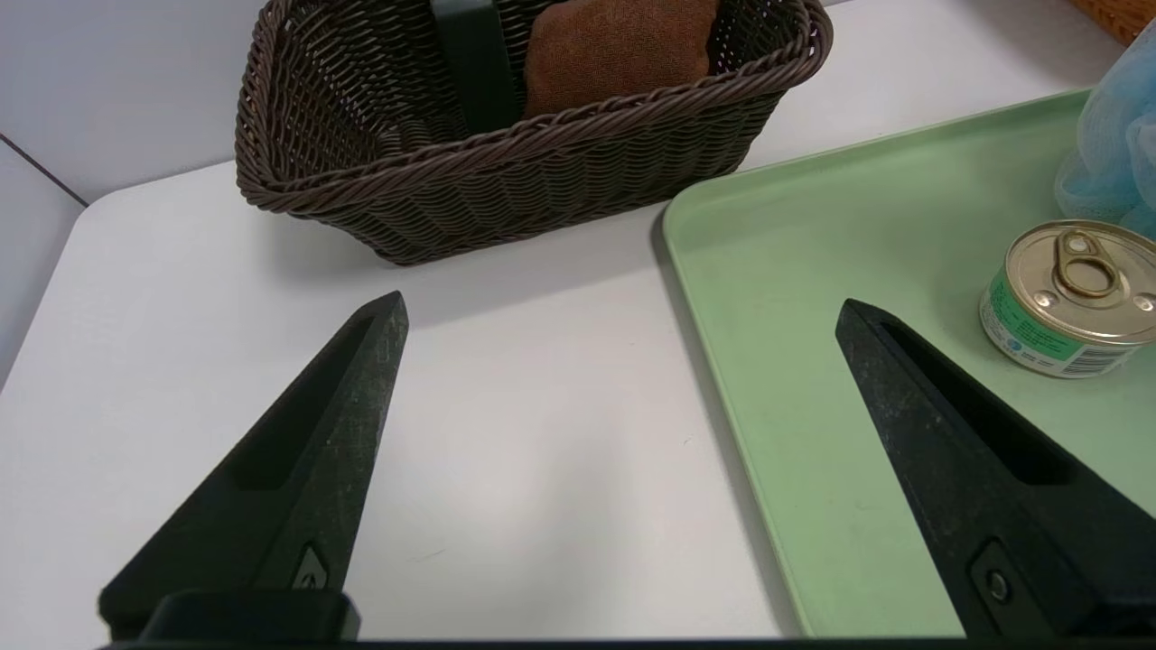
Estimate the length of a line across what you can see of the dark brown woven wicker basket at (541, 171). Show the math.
Physical size ≈ 27.5 cm
Edges: (236, 132), (759, 132)
Size in pixels = 759 - 236 = 523 px
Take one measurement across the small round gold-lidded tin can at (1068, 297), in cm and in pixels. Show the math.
Physical size ≈ 7.3 cm
Edges: (1068, 219), (1068, 377)
Size in pixels = 377 - 219 = 158 px
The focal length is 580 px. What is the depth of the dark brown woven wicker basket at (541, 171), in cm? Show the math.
Distance from the camera = focal length · physical size / size in pixels = 580 · 27.5 / 523 = 30.5 cm
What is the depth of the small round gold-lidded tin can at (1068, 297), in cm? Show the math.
Distance from the camera = focal length · physical size / size in pixels = 580 · 7.3 / 158 = 26.8 cm
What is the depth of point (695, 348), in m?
0.304
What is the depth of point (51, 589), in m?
0.287
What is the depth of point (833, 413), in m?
0.272
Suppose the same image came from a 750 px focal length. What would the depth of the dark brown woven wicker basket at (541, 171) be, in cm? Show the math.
Distance from the camera = focal length · physical size / size in pixels = 750 · 27.5 / 523 = 39.4 cm
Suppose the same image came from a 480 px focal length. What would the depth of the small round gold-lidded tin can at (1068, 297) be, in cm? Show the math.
Distance from the camera = focal length · physical size / size in pixels = 480 · 7.3 / 158 = 22.2 cm
